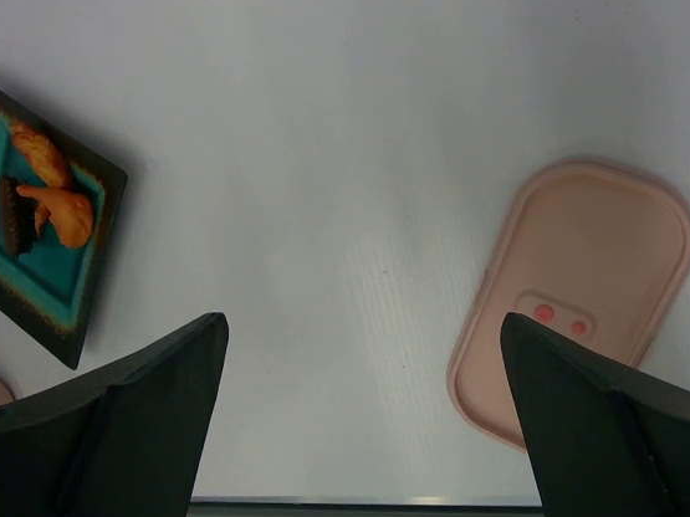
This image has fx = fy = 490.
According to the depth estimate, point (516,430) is 0.315 metres from the camera.
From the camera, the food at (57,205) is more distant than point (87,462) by 0.334 metres.
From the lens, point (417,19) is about 0.299 metres away.
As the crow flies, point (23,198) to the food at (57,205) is 0.069 metres.
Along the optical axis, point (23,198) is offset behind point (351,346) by 0.093 metres.
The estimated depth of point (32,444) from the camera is 0.066 metres.
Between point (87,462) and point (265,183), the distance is 0.301 metres.
